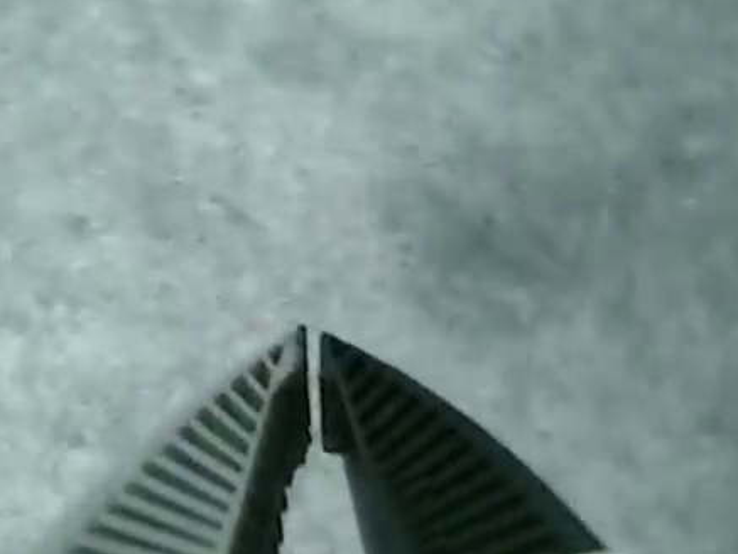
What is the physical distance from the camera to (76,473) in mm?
165

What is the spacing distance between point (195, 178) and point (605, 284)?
85mm

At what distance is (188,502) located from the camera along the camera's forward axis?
9.0 cm

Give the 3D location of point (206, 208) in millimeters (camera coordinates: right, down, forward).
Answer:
(-32, -14, 153)

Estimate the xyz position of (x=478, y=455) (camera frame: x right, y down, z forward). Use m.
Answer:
(0.014, 0.022, 0.097)

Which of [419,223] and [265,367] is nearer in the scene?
[265,367]

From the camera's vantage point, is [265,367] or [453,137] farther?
[453,137]

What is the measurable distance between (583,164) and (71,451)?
12.1cm

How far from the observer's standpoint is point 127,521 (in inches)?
3.42

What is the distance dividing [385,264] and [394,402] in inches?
1.96

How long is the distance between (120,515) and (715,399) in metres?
0.126

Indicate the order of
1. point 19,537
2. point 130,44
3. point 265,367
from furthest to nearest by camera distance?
point 19,537, point 130,44, point 265,367

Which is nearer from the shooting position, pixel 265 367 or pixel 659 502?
pixel 265 367

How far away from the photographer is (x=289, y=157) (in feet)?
0.492

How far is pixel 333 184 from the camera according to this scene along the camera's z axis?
0.496 feet

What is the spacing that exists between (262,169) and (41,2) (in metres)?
0.051

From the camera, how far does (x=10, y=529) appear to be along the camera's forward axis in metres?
0.167

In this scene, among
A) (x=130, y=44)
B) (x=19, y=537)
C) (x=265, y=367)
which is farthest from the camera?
(x=19, y=537)

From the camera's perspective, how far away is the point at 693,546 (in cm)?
17.1

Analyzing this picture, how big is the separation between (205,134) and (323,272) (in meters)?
0.036

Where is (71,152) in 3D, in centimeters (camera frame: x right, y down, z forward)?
(-5.8, -2.4, 15.1)

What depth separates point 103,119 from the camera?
0.149 meters

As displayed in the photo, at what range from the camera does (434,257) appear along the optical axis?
154 mm
